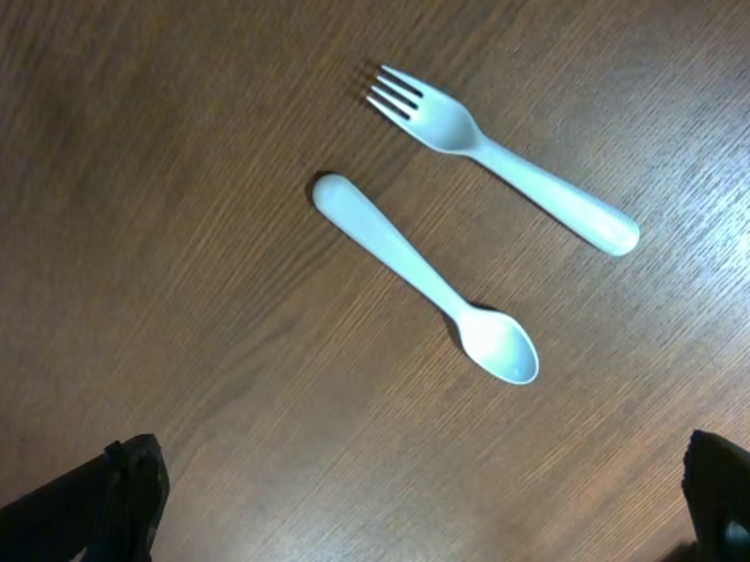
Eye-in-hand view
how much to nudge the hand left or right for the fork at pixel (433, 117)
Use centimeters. From here, 1 cm to the right.
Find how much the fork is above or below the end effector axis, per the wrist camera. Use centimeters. Target offset 4 cm up.
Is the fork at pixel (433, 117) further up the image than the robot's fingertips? Yes.
